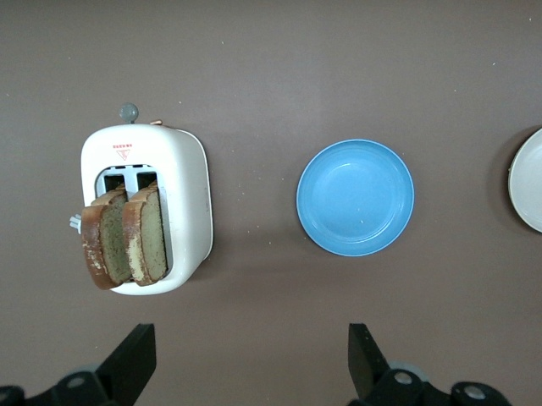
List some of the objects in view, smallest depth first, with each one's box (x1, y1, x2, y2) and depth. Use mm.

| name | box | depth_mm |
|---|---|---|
| bread slice | [81, 185, 131, 289] | 351 |
| bread slice | [122, 182, 167, 286] | 359 |
| white toaster | [81, 123, 213, 295] | 402 |
| blue plate | [296, 140, 414, 256] | 565 |

